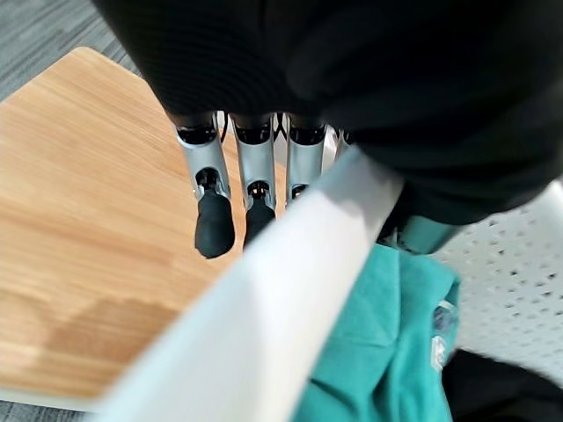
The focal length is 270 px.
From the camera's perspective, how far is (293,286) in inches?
2.51

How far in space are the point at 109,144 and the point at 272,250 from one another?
341 millimetres

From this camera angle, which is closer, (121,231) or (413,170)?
(413,170)

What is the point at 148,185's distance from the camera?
0.324 m

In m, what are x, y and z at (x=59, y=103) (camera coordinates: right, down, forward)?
(-0.258, -0.141, 0.308)

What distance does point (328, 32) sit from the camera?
0.165 feet

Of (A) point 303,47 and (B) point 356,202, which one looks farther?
(B) point 356,202

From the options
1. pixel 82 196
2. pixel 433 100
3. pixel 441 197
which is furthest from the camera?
pixel 82 196

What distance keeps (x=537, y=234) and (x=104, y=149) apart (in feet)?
1.325

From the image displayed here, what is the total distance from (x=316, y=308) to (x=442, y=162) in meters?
0.045

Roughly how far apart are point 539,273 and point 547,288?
0.015 meters

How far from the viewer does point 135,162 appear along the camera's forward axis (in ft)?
1.077

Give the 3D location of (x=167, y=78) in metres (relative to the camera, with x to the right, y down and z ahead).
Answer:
(-0.030, -0.037, 0.068)

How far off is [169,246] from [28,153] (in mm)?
157

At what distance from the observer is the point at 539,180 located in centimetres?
6.0

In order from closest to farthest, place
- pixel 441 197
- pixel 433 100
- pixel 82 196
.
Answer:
pixel 433 100
pixel 441 197
pixel 82 196

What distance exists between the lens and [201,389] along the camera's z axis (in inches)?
2.13

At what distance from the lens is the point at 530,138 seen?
0.054 metres

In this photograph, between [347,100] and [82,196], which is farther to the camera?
[82,196]

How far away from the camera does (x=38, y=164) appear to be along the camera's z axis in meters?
0.264

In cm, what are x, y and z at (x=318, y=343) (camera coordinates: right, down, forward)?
(0.7, 2.8, 6.6)

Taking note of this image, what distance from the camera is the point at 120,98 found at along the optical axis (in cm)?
36.0

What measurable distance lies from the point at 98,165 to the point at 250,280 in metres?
0.320
